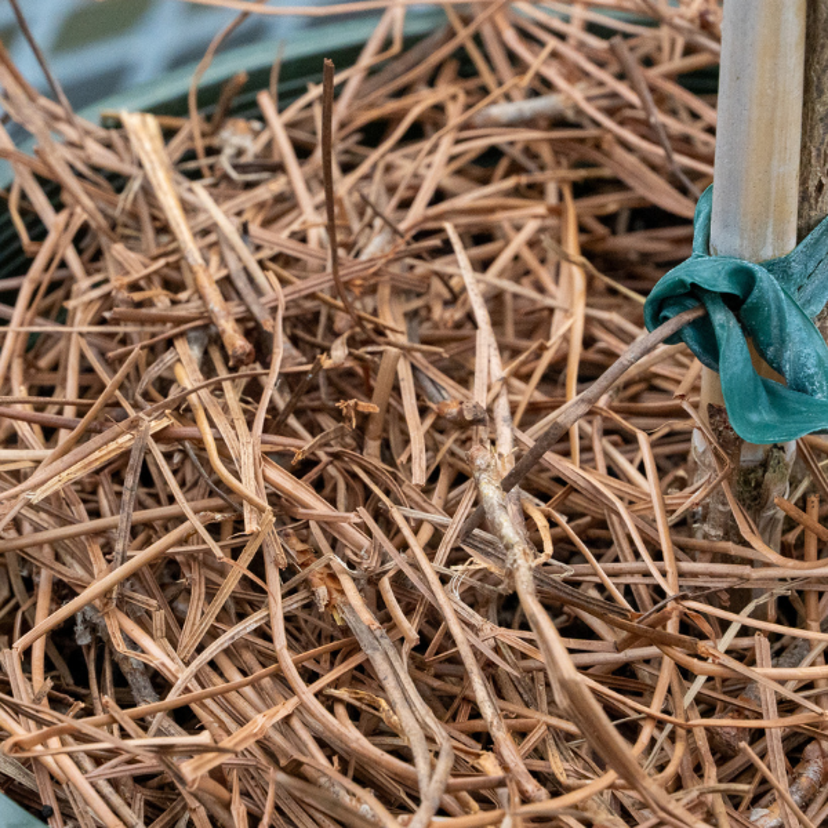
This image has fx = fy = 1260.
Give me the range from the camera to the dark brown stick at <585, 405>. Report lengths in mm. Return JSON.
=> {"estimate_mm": 268}
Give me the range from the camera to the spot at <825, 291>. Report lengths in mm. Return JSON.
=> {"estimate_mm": 294}
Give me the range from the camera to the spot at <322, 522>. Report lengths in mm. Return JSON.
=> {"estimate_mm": 325}
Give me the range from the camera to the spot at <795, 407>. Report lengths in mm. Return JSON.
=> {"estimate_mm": 280}
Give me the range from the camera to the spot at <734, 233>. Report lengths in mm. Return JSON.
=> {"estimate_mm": 287}
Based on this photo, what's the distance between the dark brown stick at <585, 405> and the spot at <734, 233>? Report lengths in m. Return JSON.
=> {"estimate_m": 0.057}
